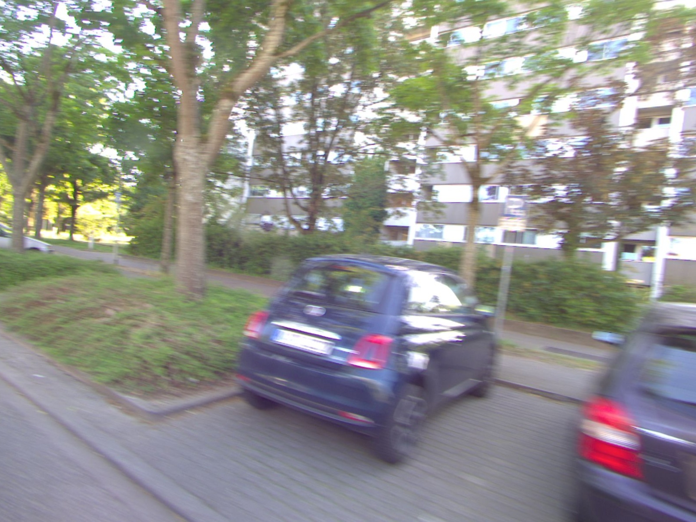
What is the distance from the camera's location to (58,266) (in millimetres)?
10079

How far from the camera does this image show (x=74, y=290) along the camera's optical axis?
19.7ft

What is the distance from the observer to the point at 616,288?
10832 mm

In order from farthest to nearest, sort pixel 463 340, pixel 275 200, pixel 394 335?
pixel 275 200
pixel 463 340
pixel 394 335

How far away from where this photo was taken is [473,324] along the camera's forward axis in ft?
14.9

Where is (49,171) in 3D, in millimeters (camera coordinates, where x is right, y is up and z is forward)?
(-16478, 4762, 23197)

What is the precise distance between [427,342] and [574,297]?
29.9 feet

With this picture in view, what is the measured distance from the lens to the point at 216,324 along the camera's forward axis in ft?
18.9

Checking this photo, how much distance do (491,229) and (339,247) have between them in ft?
63.9

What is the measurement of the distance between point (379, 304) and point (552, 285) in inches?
376

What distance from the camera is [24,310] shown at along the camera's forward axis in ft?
19.0

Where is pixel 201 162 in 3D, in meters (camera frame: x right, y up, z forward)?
(-2.22, 1.44, 6.44)

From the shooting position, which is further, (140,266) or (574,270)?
(140,266)

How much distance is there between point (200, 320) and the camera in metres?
5.13

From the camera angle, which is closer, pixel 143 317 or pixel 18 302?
pixel 143 317

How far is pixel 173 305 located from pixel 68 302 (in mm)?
1279

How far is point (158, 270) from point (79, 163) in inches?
317

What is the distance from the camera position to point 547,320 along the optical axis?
11.3 meters

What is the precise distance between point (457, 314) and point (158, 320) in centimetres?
349

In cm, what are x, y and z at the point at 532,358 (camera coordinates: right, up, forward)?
(320, -164, 755)

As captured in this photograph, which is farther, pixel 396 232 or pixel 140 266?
pixel 396 232

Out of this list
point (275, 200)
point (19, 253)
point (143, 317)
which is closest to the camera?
point (143, 317)

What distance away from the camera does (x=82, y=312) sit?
17.0 ft
